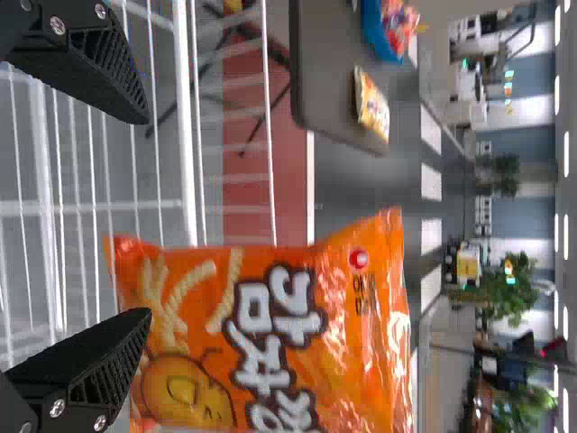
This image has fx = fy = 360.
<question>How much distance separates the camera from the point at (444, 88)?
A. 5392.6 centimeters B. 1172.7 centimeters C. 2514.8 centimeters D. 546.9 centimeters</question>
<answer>D</answer>
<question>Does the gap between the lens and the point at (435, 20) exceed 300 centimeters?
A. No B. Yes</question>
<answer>A</answer>
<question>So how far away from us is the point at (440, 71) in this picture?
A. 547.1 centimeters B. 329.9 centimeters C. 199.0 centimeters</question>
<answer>A</answer>
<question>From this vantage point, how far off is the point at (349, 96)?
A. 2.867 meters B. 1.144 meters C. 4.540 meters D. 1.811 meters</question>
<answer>B</answer>
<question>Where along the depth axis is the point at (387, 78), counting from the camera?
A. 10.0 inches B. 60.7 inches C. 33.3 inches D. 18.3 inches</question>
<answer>B</answer>
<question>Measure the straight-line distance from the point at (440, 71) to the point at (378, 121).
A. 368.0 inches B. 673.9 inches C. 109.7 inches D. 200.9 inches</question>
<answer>D</answer>
